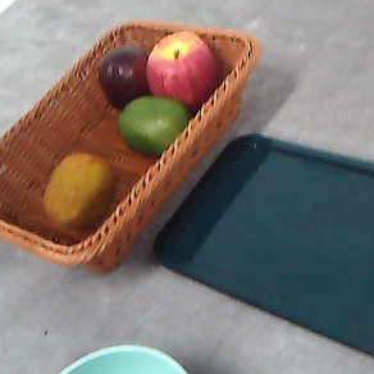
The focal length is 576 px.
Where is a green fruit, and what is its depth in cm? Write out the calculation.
Position in the image: (153, 122)
Opposite edges: (128, 146), (172, 99)
Size in pixels = sqrt((172 - 128)^2 + (146 - 99)^2) = 64 px
Physical size: about 6.0 cm
Depth = focal length * physical size / size in pixels = 576 * 6.0 / 64 = 54.0 cm
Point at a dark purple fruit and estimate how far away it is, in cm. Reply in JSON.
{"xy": [124, 72], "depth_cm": 56.6}
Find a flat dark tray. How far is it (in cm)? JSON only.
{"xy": [355, 250], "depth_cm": 44.4}
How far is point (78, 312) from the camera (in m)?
0.49
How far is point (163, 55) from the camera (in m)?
0.54
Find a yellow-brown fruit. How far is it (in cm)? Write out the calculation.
Position in the image: (80, 187)
Opposite edges: (63, 225), (97, 157)
Size in pixels = sqrt((97 - 63)^2 + (225 - 157)^2) = 76 px
Physical size: about 7.0 cm
Depth = focal length * physical size / size in pixels = 576 * 7.0 / 76 = 53.1 cm
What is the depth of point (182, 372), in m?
0.36
